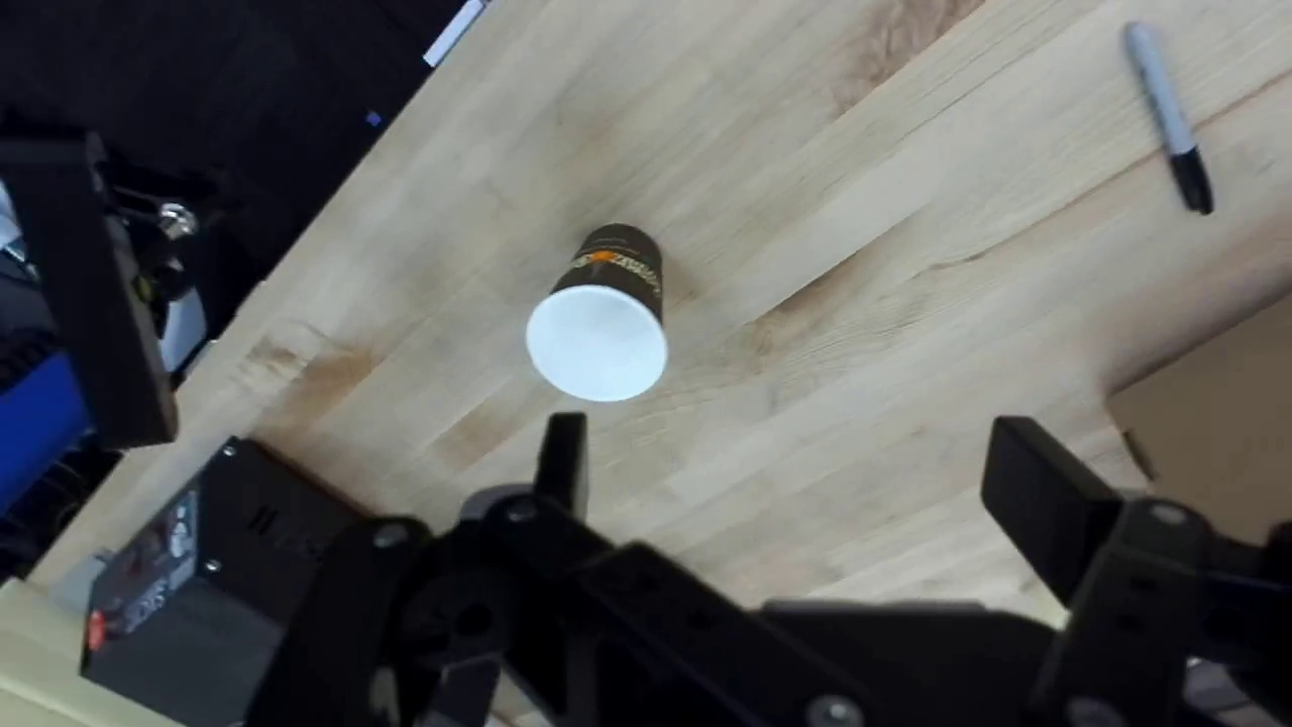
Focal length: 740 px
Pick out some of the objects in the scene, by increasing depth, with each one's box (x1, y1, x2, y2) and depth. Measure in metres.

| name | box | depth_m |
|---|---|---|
| black marker pen | [1124, 22, 1213, 215] | 0.451 |
| paper cup | [526, 224, 667, 402] | 0.451 |
| brown cardboard box | [1108, 297, 1292, 543] | 0.473 |
| black power supply box | [81, 438, 363, 727] | 0.643 |

